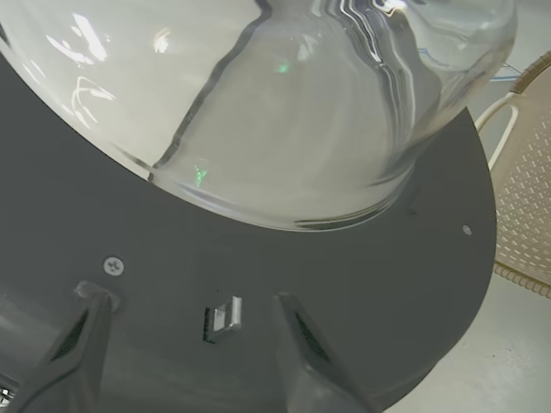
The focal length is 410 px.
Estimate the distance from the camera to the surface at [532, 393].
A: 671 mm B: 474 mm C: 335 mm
B
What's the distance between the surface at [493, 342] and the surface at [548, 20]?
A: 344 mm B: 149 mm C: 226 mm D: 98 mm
A
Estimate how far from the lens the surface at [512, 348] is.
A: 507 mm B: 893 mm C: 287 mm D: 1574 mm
A
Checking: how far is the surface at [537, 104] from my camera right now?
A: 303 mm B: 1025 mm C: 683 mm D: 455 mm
D
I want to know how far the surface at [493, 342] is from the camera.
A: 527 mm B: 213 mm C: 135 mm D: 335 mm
A
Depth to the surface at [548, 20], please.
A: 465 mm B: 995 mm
A
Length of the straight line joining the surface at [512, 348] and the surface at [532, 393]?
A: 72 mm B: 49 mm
B
